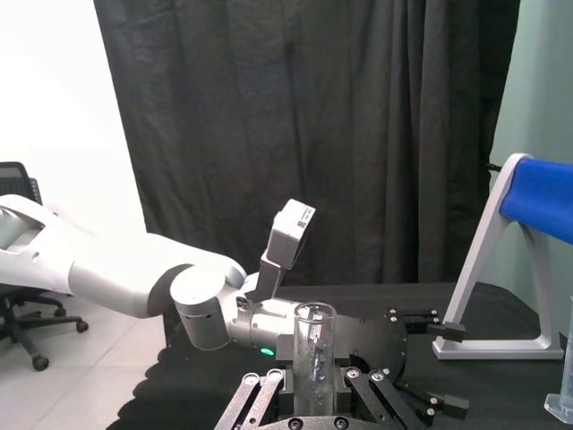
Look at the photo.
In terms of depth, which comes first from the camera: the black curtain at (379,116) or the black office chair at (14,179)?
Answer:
Going with the black curtain.
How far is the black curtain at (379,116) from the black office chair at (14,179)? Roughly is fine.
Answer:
That's roughly 1940 mm.
